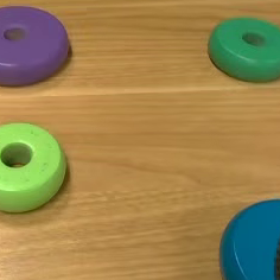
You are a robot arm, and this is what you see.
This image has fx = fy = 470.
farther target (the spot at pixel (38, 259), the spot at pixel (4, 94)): The spot at pixel (4, 94)
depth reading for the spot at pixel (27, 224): 0.24 meters
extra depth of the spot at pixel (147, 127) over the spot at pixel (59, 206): 0.05 meters
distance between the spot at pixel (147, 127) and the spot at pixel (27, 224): 0.10 meters
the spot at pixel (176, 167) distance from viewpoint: 0.28 meters
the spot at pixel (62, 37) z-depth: 0.32 meters
